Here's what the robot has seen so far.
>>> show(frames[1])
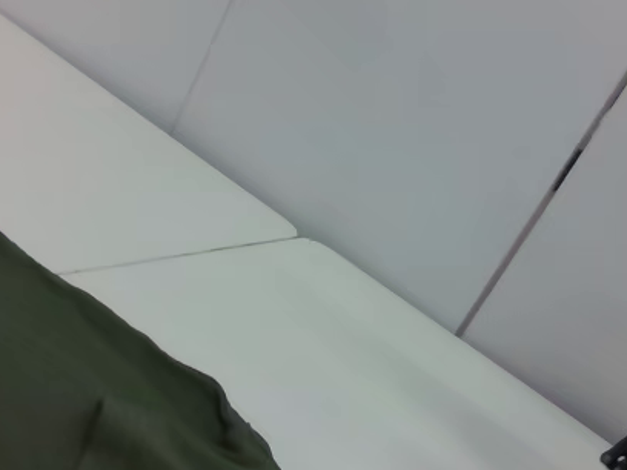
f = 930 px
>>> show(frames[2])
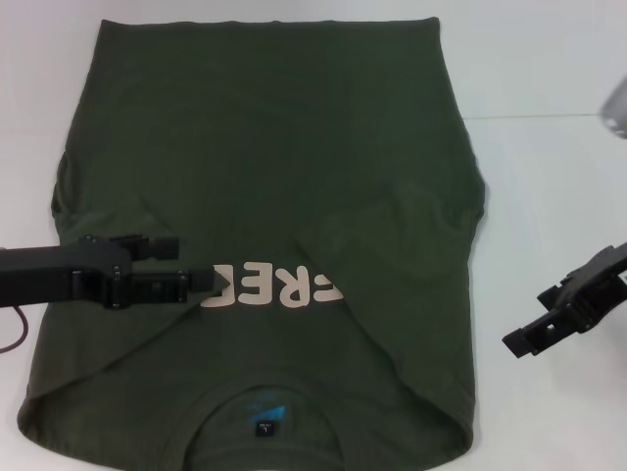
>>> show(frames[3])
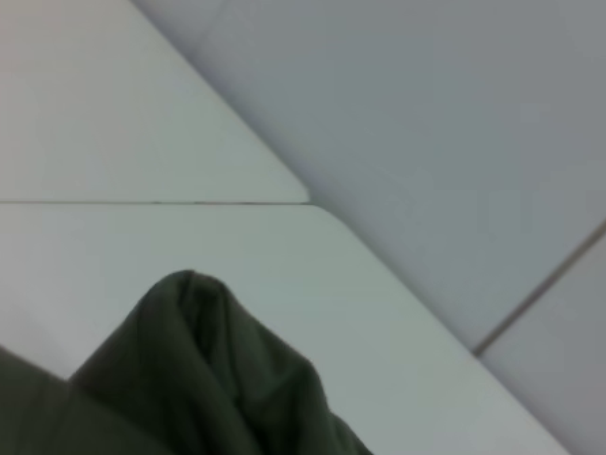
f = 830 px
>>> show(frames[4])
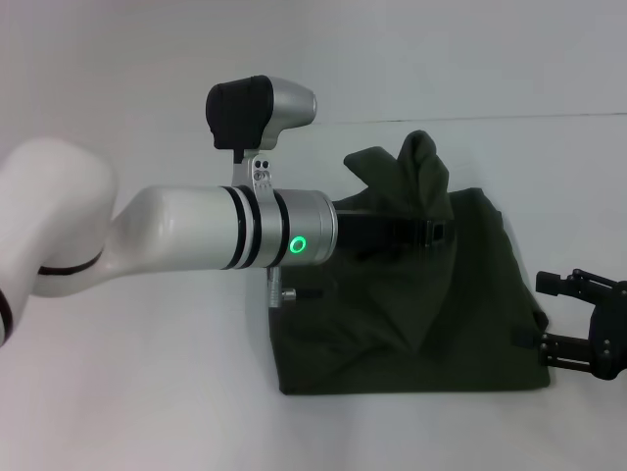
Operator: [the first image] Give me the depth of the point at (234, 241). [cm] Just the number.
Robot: 84.2
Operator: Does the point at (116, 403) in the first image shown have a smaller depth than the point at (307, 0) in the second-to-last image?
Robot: Yes.
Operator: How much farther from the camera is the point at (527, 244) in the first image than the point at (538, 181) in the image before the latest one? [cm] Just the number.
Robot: 22.6
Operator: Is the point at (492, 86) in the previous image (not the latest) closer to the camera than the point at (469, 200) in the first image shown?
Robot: Yes.
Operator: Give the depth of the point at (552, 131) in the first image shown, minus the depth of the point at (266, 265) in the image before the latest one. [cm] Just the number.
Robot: 29.1
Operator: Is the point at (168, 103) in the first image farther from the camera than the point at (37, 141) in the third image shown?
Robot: Yes.
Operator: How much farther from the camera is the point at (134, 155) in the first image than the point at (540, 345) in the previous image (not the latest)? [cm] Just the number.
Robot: 25.9
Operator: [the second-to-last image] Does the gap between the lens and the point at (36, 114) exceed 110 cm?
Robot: No.
